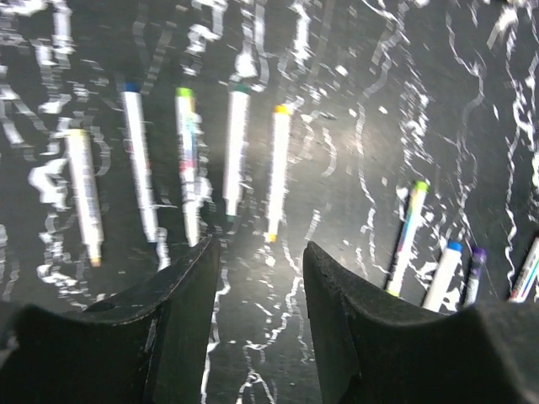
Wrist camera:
**Question:** How far is the white marker at pixel (81,166) from the end of the gripper fingers? Use cm.
**Answer:** ~19.5 centimeters.

**Question:** How far is the blue cap at pixel (456,246) from the end of the gripper fingers? Use cm.
**Answer:** ~22.4 centimeters.

**Question:** How far is the green cap at pixel (422,185) from the end of the gripper fingers? Use cm.
**Answer:** ~19.5 centimeters.

